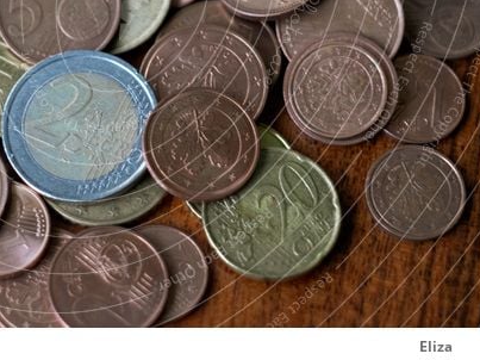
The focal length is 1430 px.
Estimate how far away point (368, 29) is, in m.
0.243
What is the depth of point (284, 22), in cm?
24.4
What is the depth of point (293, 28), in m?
0.244
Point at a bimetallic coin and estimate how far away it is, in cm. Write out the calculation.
Location: (78, 125)
Edge pixels: (38, 191), (118, 59)
Span in pixels = √((118 − 38)² + (191 − 59)²) = 154 px
True span ≈ 2.5 cm
Depth = focal length × true span ÷ span in pixels = 1430 × 2.5 ÷ 154 = 23.2 cm
